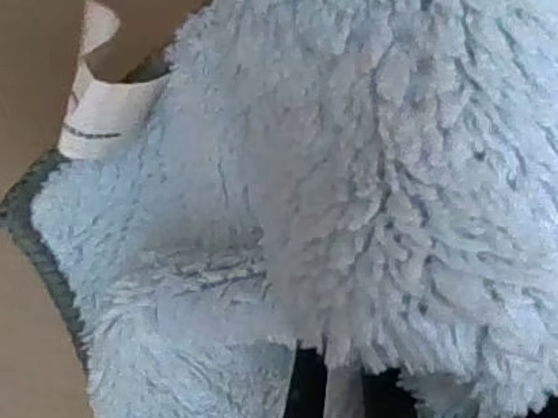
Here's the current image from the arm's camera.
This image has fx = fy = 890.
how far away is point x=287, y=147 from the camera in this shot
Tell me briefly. 10.5 cm from the camera.
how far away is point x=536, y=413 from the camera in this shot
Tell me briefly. 9.4 cm from the camera.
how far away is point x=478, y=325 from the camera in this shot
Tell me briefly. 9.3 cm from the camera.
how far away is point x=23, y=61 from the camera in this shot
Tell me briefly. 22.7 cm from the camera.
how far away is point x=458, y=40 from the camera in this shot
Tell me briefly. 9.8 cm from the camera.
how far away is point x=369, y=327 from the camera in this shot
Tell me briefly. 9.6 cm from the camera.
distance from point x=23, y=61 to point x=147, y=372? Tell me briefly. Close to 11.9 cm.
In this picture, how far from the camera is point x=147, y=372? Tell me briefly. I'd say 13.5 cm.
